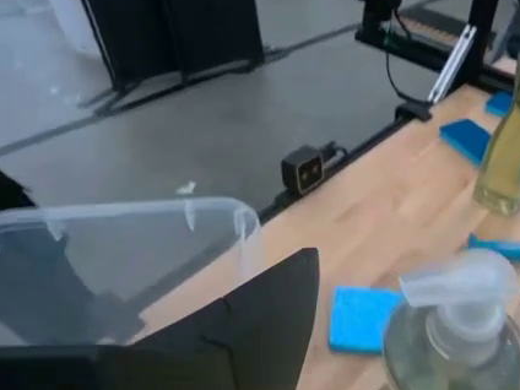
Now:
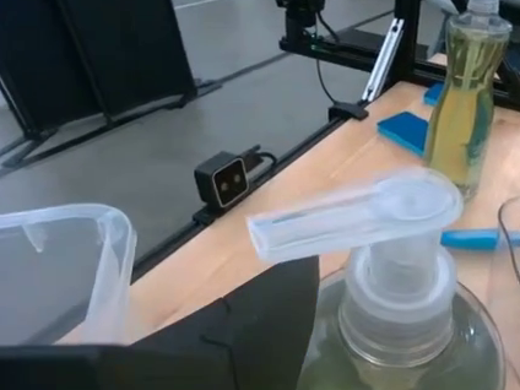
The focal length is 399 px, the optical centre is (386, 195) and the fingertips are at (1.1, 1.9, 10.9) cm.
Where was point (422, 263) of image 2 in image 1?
[486, 308]
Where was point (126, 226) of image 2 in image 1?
[253, 218]
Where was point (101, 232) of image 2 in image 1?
[236, 221]
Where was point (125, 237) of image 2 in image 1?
[252, 226]
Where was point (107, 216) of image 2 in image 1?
[240, 211]
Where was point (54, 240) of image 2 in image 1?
[203, 222]
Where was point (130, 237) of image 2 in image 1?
[256, 227]
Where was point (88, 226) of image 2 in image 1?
[228, 216]
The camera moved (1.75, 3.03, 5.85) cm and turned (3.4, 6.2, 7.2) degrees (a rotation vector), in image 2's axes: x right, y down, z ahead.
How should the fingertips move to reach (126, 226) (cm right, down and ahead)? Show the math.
Same point in image 1: (253, 218)
Lens distortion: small
Without the rotation = (253, 218) rotated by (-3.4, -6.2, -7.2) degrees = (208, 264)
Parallax in x = 208 − 126 = 82 px
Pixels from centre = 208 − 386 = -178 px
Depth = (focal length × move right − pixels from centre × move ahead) ÷ parallax = (399 × 1.75 − (-178) × 5.85) ÷ 82 = (698.25 − (-1041.3)) ÷ 82 = 1739.55 ÷ 82 = 21.2 cm
Right of the camera ≈ -14.0 cm
Down from the camera ≈ 1.7 cm
From the fingertips = (right, down, depth) − fingertips = (-14.0, 1.7, 21.2) − (1.1, 1.9, 10.9) = (-15.1, -0.2, 10.3) cm
Between the fingers? no
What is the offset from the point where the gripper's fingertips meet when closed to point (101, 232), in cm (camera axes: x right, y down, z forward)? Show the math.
Same point in image 1: (236, 221)
Lens distortion: small
Without the rotation = (236, 221) rotated by (-3.4, -6.2, -7.2) degrees = (190, 269)
Parallax in x = 190 − 101 = 89 px
Pixels from centre = 190 − 386 = -196 px
Depth = (focal length × move right − pixels from centre × move ahead) ÷ parallax = (399 × 1.75 − (-196) × 5.85) ÷ 89 = (698.25 − (-1146.6)) ÷ 89 = 1844.85 ÷ 89 = 20.7 cm
Right of the camera ≈ -15.0 cm
Down from the camera ≈ 2.0 cm
From the fingertips = (right, down, depth) − fingertips = (-15.0, 2.0, 20.7) − (1.1, 1.9, 10.9) = (-16.1, 0.1, 9.8) cm
Between the fingers? no
